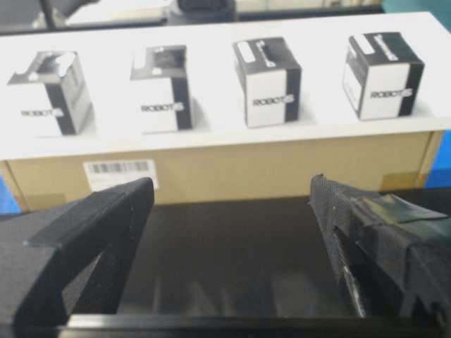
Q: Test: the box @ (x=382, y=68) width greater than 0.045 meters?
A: yes
